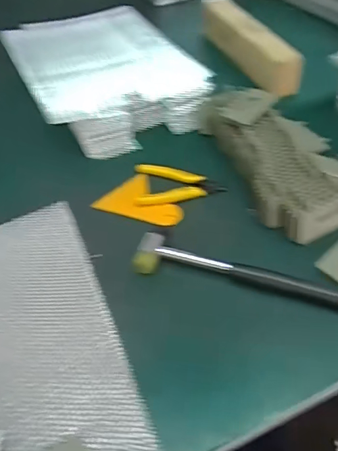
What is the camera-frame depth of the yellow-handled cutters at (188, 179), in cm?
60.4
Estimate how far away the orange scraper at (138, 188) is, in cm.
57.5
